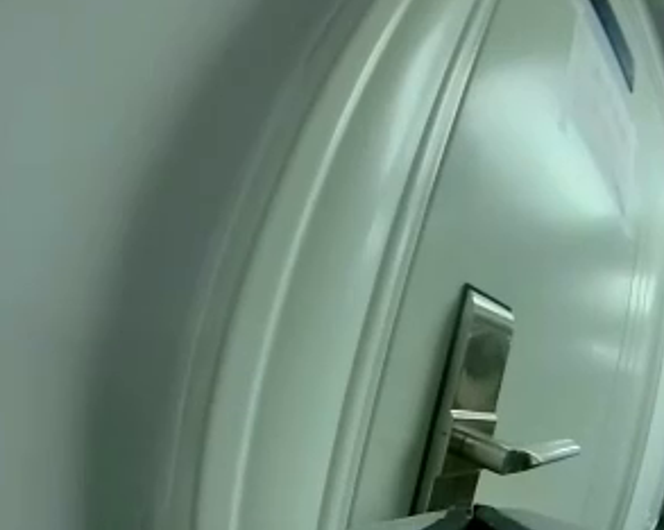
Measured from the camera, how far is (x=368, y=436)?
20.9 cm

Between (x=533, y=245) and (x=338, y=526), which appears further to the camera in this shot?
(x=533, y=245)

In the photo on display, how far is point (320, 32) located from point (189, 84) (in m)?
0.08

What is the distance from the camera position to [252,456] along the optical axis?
149 mm

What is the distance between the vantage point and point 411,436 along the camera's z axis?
22.6 cm

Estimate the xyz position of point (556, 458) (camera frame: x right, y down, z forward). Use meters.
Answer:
(0.184, 0.164, 0.215)

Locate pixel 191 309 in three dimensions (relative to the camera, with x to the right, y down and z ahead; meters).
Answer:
(-0.064, 0.018, 0.159)

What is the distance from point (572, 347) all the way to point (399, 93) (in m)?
0.38

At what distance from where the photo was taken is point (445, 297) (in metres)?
0.25

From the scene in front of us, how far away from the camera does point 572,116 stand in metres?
0.36

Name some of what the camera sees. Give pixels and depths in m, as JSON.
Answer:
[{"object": "lock plate", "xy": [474, 370], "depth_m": 0.247}]

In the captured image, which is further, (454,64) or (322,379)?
(454,64)

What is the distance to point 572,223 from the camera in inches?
14.08

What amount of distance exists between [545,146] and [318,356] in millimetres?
330

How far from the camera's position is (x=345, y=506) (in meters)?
0.19

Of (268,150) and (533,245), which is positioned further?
(533,245)

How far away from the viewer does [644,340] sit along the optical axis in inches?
22.96

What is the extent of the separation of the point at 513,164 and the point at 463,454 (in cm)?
26.8
